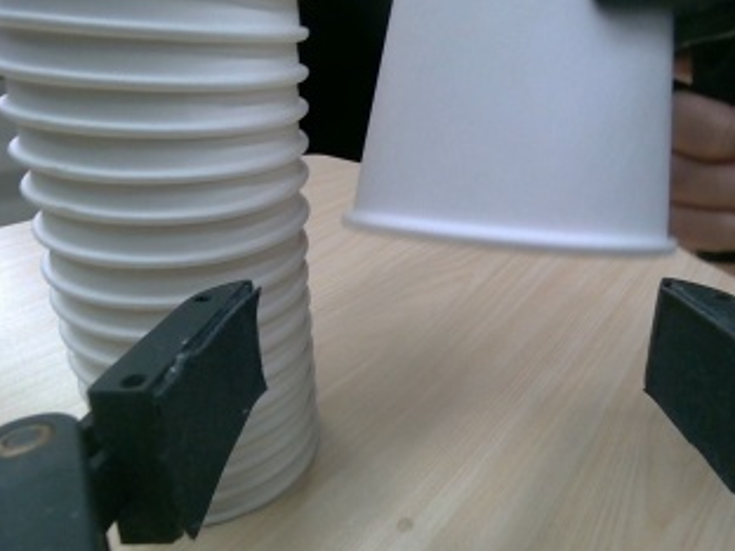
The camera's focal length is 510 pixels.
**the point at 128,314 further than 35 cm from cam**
no

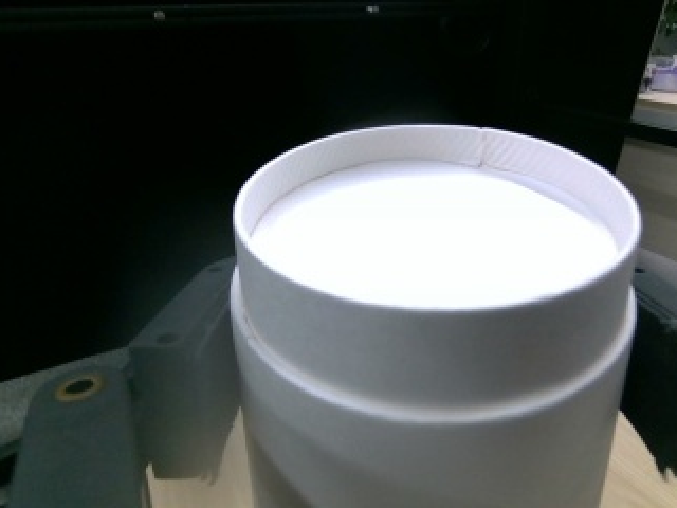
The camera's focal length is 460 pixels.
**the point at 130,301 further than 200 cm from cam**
no

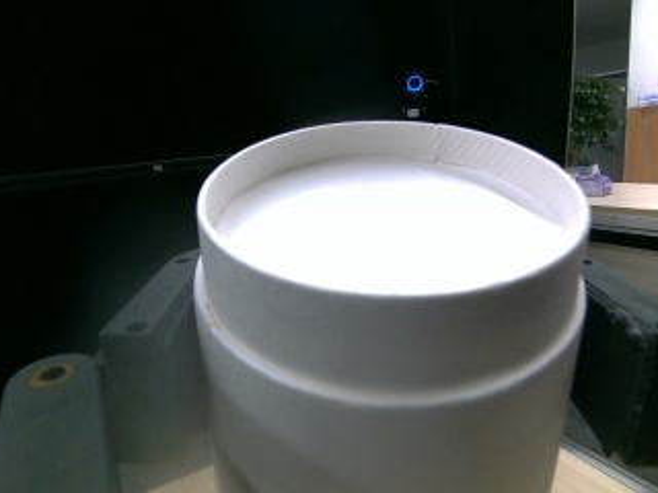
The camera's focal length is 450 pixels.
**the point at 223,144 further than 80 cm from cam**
yes

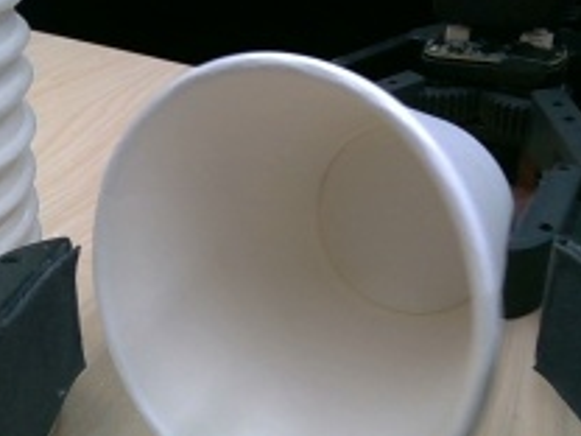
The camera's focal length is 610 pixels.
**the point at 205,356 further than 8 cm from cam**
yes

